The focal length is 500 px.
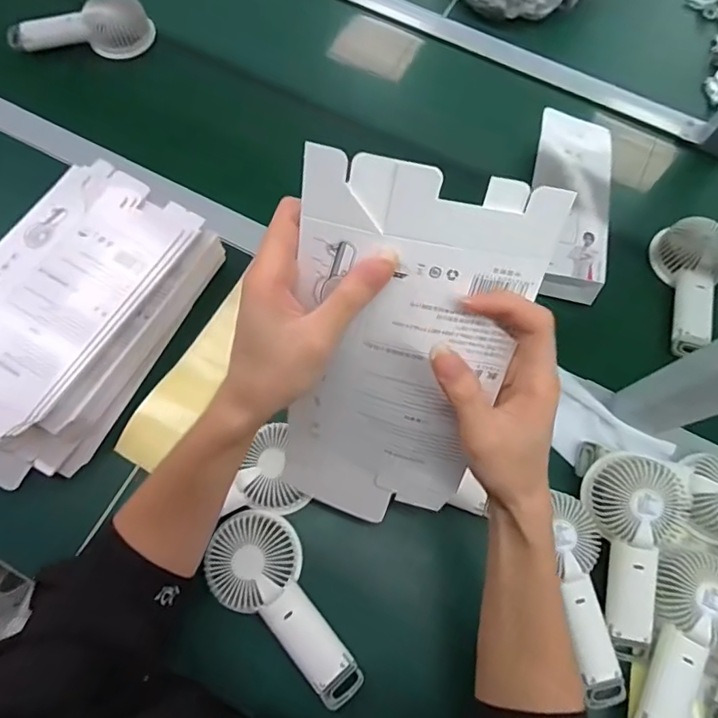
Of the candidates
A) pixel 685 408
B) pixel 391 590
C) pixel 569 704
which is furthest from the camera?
pixel 391 590

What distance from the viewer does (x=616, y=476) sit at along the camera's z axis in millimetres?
475

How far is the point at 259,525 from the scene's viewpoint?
1.507 feet

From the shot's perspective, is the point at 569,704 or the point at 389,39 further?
the point at 389,39

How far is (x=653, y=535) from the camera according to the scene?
45.0cm

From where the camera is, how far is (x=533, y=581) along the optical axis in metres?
0.342

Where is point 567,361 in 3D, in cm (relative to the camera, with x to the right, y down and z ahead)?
(23.3, 0.3, 55.9)

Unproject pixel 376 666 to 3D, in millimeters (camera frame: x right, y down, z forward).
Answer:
(16, 284, 462)

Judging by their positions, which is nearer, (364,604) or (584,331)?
(364,604)

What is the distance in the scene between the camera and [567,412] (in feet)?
1.756

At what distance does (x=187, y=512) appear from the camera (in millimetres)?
374

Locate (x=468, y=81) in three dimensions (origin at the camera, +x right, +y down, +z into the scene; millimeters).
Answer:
(160, -405, 730)

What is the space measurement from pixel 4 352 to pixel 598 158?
68.9cm

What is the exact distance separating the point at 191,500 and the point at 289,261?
195mm

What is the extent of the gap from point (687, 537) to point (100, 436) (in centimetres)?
59.6

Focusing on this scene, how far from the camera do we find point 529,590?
34.5 cm

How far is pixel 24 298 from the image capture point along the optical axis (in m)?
0.482

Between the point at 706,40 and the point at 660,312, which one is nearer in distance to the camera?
the point at 660,312

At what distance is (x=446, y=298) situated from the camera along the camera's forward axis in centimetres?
28.7

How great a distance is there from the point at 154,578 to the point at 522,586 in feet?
0.899

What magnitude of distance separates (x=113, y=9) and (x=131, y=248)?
0.397 m

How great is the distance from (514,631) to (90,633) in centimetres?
29.0

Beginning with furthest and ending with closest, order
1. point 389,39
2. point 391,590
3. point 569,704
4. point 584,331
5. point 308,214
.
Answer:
1. point 389,39
2. point 584,331
3. point 391,590
4. point 569,704
5. point 308,214
